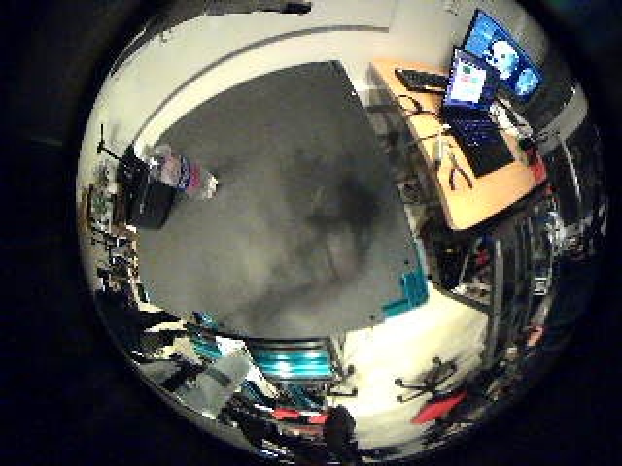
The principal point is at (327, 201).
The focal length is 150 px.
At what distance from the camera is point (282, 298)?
25.1cm

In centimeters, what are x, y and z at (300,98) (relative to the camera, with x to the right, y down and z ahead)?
(-12.7, -32.4, 40.2)

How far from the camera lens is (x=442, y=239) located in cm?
81.6

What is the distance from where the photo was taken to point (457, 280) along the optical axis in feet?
2.811

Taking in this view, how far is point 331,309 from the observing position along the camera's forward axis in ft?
0.811

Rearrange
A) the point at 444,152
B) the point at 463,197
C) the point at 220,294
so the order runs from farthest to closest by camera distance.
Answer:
the point at 444,152
the point at 463,197
the point at 220,294

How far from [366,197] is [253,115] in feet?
1.392

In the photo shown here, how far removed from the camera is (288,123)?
1.217 feet

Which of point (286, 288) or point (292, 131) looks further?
point (292, 131)

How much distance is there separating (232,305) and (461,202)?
0.625 m

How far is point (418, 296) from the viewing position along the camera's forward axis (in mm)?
269

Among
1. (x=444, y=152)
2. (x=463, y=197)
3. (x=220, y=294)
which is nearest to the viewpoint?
(x=220, y=294)

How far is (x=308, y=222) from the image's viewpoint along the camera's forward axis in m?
0.300

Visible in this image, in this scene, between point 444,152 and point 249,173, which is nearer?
point 249,173

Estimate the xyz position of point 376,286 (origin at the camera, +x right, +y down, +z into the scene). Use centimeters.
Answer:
(7.1, 17.2, 26.2)

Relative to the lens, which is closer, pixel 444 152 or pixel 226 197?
pixel 226 197

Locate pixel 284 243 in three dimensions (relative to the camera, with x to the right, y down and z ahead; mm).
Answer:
(-114, 91, 285)

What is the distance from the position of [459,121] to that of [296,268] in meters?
0.709

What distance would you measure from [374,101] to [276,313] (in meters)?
1.171

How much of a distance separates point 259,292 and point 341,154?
0.360 metres

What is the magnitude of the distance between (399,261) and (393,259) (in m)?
0.014

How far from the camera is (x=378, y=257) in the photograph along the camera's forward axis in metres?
0.280

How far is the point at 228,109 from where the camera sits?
15.62 inches
